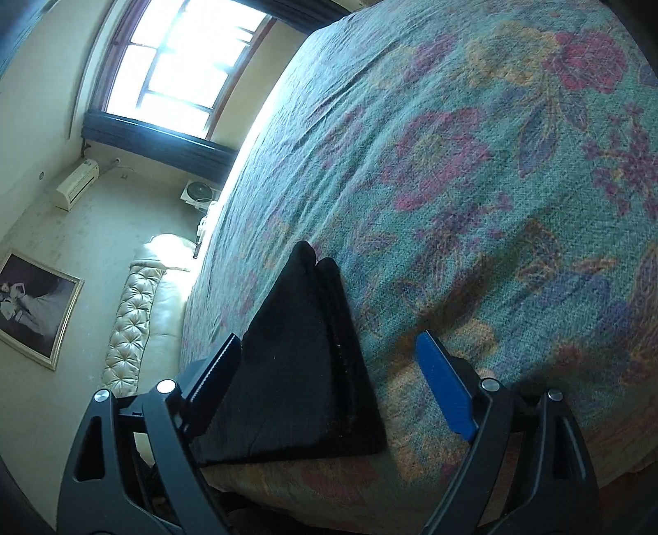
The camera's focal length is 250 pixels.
Tell me how far into the scene the bedspread located at (473,185) sits, measured from the camera.
Answer:
0.12 m
the pants located at (300,371) or the tufted headboard located at (132,321) nearer to camera
Answer:
the pants
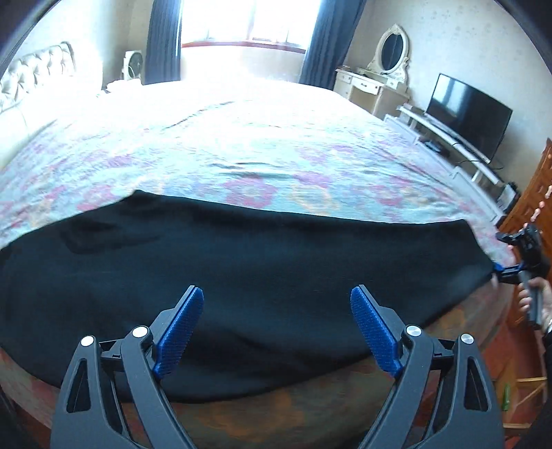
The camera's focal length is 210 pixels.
Tell me how far into the scene the floral bedspread located at (276,155) sits, measured from the camera.
Answer:
0.37 m
the point at (234,343) or the point at (155,91) nearer to camera
Answer:
the point at (234,343)
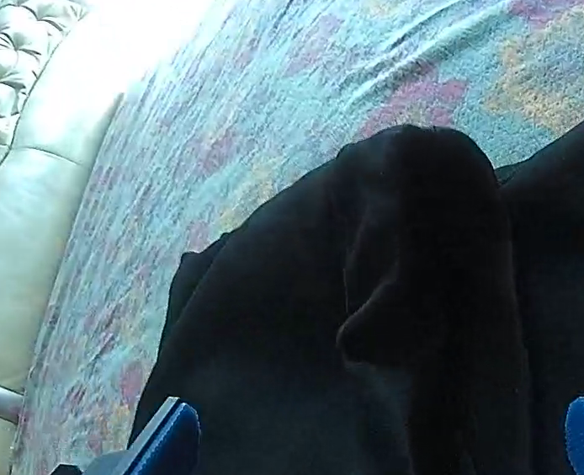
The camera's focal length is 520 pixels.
Tell me how far into the scene the point at (528,277) sits, measured from the camera.
Answer:
0.15 m
the point at (37,389) or the point at (443,271) nearer to camera
Answer:
the point at (443,271)
